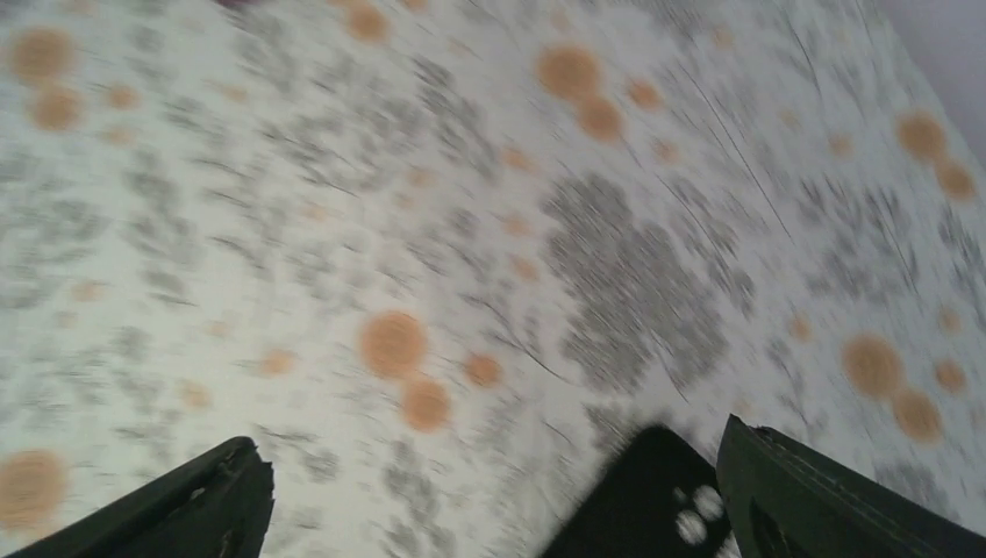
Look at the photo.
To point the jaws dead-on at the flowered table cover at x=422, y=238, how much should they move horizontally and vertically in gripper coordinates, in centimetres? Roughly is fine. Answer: 5 centimetres left, 4 centimetres down.
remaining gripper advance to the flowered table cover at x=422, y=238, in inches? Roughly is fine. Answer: 9 inches.
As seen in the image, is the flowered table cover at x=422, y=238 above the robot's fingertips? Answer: Yes.
